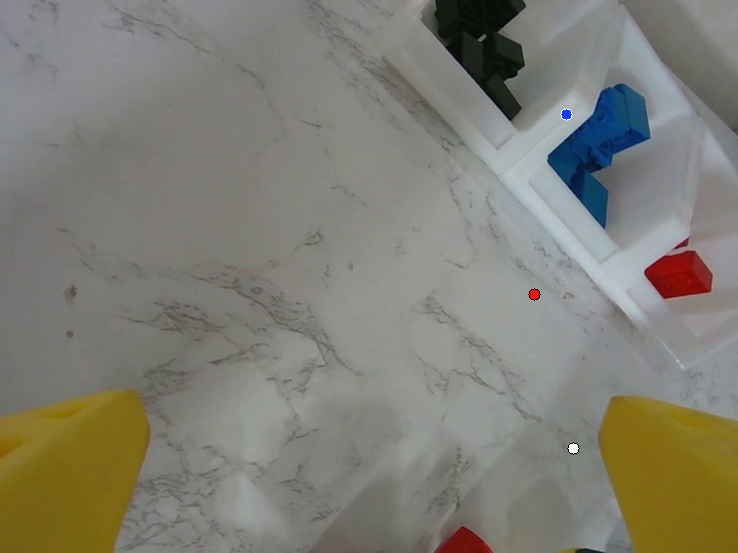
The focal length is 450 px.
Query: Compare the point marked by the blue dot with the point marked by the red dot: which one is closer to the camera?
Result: It's the point marked by the blue dot.
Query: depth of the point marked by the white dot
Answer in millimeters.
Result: About 325 mm from the camera.
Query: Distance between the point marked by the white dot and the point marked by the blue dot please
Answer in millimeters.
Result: ~233 mm
